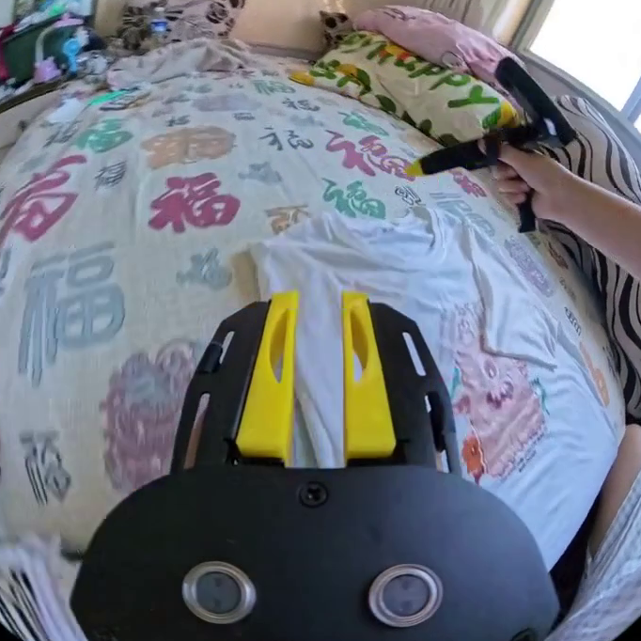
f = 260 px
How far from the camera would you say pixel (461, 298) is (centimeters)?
33 cm
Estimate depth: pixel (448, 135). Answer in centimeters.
64 cm
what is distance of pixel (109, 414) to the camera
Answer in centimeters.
17 cm
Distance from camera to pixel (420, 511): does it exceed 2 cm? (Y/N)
Y
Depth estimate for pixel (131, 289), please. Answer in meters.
0.23 m
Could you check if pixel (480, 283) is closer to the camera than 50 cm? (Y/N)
Y
